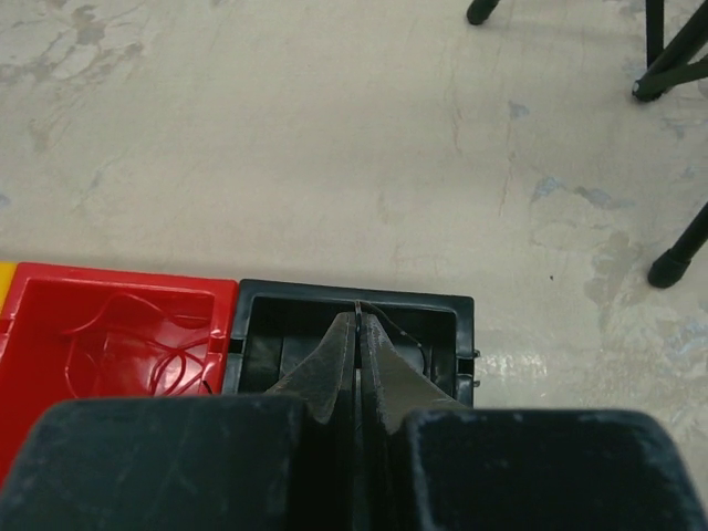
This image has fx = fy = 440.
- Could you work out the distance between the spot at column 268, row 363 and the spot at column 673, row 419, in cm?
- 25.3 centimetres
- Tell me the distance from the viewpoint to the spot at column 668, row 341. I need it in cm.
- 28.5 centimetres
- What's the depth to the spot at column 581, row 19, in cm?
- 37.0 centimetres
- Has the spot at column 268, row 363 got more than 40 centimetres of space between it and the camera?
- no
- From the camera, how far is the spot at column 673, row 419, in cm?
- 27.0 centimetres
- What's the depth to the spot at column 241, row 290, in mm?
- 220 millimetres
